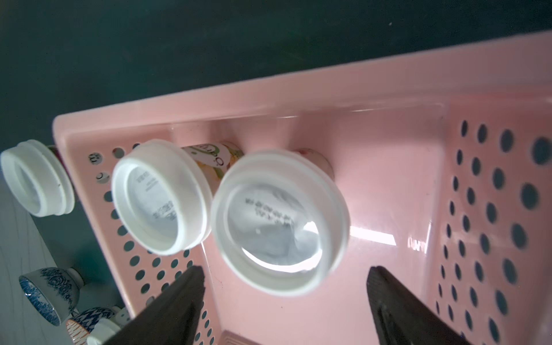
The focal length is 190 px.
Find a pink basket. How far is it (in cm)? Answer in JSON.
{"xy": [394, 182], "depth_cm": 14.0}
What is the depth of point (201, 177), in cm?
11.3
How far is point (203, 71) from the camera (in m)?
0.173
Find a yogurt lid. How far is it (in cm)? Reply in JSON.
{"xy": [280, 222], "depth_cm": 9.5}
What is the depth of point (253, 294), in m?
0.230
